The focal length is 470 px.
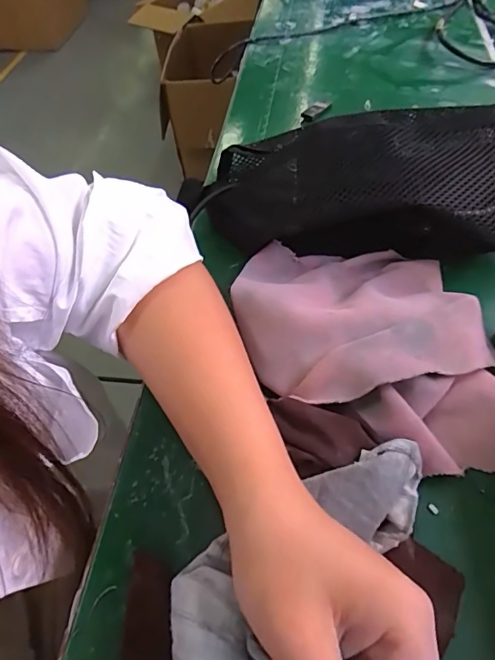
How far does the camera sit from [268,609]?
7.09 inches

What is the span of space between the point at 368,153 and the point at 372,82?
0.270 m

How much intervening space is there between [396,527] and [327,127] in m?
0.267

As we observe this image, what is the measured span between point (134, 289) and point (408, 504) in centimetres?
18.4

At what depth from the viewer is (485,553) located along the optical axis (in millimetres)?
258

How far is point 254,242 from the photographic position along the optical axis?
0.361 m

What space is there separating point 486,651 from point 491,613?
1.7 centimetres

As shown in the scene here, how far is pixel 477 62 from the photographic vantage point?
1.710ft

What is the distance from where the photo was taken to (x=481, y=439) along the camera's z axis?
26.7cm

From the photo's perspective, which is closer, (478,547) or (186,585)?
(186,585)

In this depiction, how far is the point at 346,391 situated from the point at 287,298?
7.6 centimetres

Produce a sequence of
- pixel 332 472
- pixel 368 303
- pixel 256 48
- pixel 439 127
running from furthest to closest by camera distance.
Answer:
pixel 256 48
pixel 439 127
pixel 368 303
pixel 332 472

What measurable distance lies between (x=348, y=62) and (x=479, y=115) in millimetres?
287

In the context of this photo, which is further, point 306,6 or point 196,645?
point 306,6

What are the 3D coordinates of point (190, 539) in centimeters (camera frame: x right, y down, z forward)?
(-3.1, 11.1, 26.6)

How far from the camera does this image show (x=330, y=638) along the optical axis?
6.88 inches

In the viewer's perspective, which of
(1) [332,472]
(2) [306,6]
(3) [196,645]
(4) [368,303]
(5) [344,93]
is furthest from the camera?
(2) [306,6]

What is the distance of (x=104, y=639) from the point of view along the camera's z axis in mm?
244

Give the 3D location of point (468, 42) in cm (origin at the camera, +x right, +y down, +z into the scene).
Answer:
(28.2, -37.2, 56.7)

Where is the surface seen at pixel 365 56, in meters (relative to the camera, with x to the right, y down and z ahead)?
(0.150, -0.351, 0.563)

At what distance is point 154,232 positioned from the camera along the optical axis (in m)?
0.290

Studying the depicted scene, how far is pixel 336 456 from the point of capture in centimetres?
25.2

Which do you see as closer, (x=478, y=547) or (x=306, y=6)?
(x=478, y=547)
